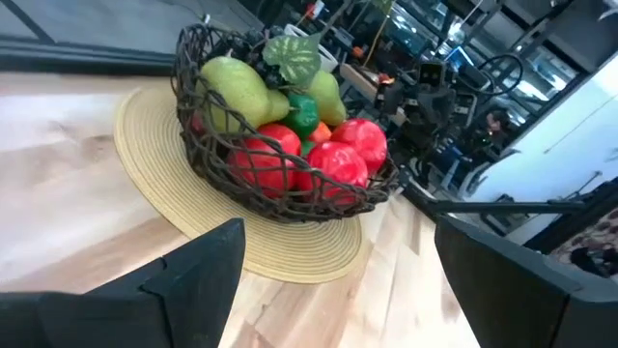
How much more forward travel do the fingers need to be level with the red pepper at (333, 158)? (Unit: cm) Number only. 22.9
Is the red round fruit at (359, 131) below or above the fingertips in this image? above
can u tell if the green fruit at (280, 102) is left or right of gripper left
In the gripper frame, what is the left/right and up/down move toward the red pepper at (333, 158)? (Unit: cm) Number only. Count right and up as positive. [1.2, -4.0]
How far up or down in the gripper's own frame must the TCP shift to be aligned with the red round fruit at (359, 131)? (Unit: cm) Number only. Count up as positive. -2.9
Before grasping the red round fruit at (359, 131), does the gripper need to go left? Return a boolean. false
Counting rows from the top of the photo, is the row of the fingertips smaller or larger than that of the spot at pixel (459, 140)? larger
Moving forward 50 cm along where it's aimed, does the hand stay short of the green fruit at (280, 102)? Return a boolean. false
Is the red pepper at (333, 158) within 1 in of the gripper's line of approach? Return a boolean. false
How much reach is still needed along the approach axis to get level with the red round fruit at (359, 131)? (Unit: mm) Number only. 315
